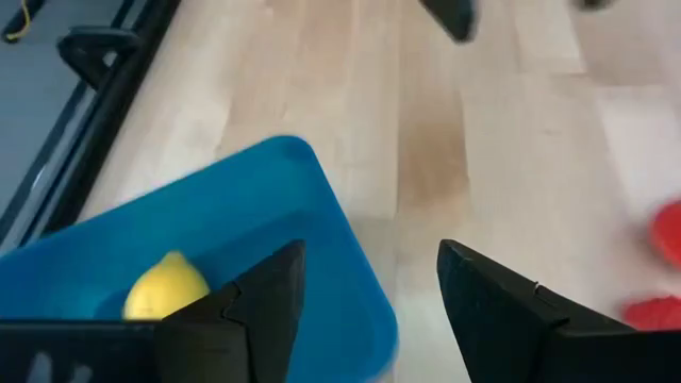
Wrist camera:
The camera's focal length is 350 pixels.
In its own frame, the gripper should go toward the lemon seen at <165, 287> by 10 centimeters to the left and 5 centimeters down.
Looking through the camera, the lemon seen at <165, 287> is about 18 centimeters away.
